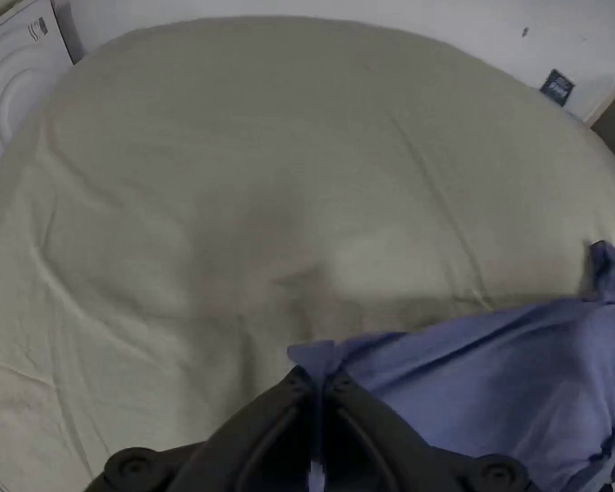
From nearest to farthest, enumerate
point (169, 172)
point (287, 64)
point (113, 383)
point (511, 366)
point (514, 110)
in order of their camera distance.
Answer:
point (113, 383)
point (511, 366)
point (169, 172)
point (287, 64)
point (514, 110)

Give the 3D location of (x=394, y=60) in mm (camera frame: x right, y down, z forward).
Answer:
(165, -369, 400)

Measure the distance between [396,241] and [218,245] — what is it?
14.9 cm

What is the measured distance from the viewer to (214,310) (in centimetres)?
17.7

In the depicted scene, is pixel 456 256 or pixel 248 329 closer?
pixel 248 329

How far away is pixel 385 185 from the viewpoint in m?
0.238

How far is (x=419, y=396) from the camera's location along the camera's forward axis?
15.9 centimetres

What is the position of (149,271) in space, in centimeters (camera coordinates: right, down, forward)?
(-13.0, 1.9, 18.4)

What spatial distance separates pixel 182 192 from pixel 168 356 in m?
0.143

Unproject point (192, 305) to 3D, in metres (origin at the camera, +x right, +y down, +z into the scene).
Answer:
(-0.086, 0.044, 0.176)

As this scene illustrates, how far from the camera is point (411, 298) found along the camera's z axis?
0.192 metres

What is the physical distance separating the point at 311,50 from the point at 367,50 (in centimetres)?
12.5

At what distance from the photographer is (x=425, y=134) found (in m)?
0.286

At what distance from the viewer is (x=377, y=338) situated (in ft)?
0.575

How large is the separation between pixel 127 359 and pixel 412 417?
0.224 metres

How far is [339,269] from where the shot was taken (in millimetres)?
197

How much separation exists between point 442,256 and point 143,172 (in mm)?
305

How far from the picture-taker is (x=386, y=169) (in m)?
0.248

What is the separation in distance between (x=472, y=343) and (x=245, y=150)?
0.276 m

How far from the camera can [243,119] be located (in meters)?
0.266

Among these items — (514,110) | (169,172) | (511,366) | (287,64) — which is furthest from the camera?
(514,110)

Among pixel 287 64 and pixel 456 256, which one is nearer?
pixel 456 256

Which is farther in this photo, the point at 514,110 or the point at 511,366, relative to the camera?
the point at 514,110
